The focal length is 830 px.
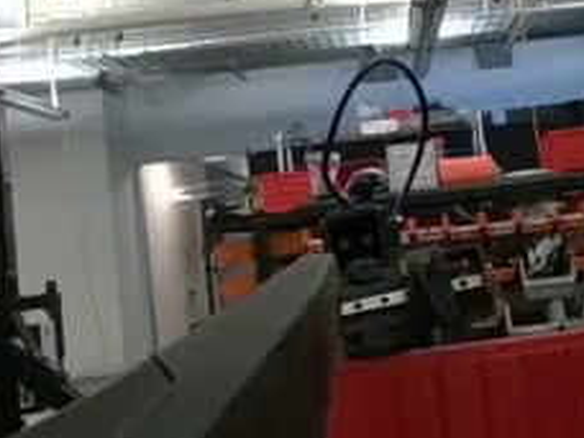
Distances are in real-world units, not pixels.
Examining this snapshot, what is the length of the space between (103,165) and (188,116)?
0.62 metres

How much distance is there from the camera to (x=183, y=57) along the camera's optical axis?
205.25 inches

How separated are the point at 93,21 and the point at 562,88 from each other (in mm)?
2829

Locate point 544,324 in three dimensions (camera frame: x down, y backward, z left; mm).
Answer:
(290, -2223, -694)

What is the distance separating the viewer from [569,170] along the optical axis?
2.33m

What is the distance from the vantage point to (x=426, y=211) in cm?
232.2

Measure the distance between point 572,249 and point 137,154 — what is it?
12.307 ft

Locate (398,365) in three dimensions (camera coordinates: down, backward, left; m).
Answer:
(0.096, -0.557, -0.072)

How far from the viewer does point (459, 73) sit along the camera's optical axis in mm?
5181

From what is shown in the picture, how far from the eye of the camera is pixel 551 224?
224.5 centimetres

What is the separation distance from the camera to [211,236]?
9.312ft

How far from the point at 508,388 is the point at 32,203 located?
5.39m

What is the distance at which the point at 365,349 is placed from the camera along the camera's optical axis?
2.082ft

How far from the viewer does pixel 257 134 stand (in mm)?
5450

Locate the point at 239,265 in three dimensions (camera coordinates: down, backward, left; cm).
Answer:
(14.4, -278.1, 15.6)

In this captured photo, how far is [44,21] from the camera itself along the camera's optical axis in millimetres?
4847
